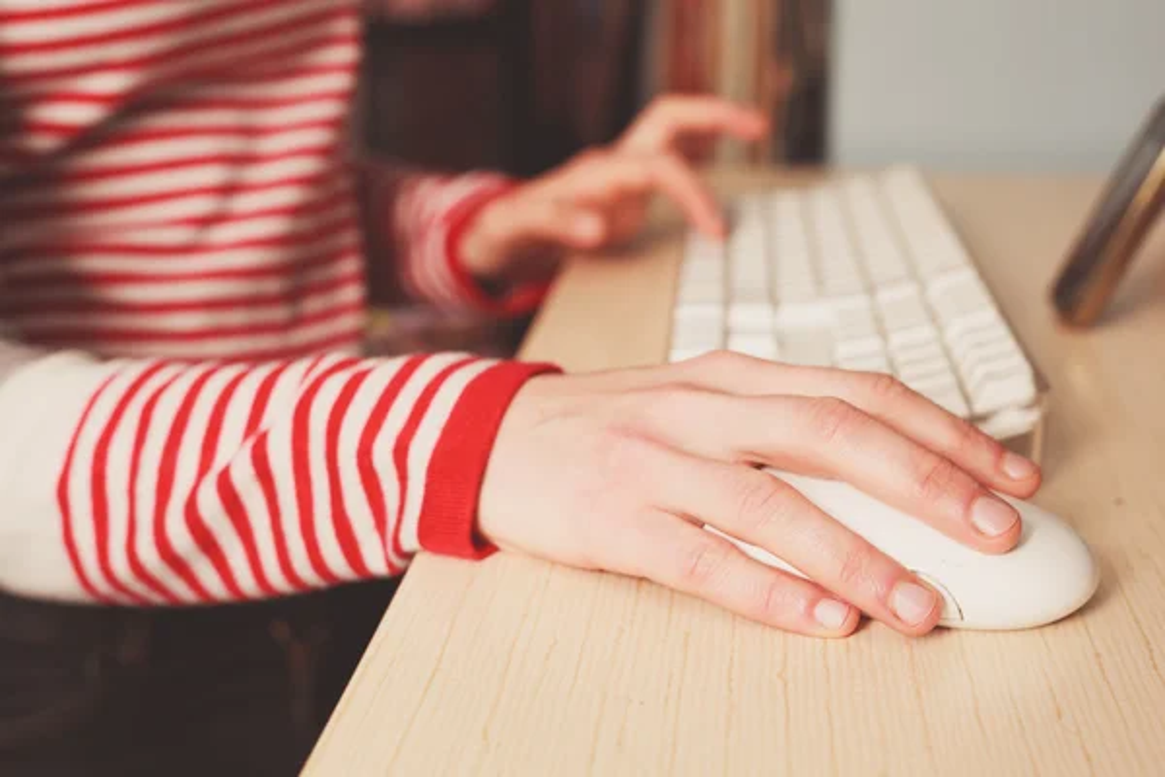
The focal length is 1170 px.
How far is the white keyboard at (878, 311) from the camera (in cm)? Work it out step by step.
Edges: (676, 299), (1039, 389)
True size ~ 19.5 cm
Size in the image = sqrt((1039 - 676)**2 + (389 - 299)**2) = 374 px
Distance from the camera = focal length * true size / size in the image = 1170 * 19.5 / 374 = 61.0 cm
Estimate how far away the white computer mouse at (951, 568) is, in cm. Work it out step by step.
Edges: (708, 529), (1098, 578)
True size ~ 13.2 cm
Size in the image = sqrt((1098 - 708)**2 + (578 - 529)**2) = 393 px
Distance from the camera = focal length * true size / size in the image = 1170 * 13.2 / 393 = 39.3 cm
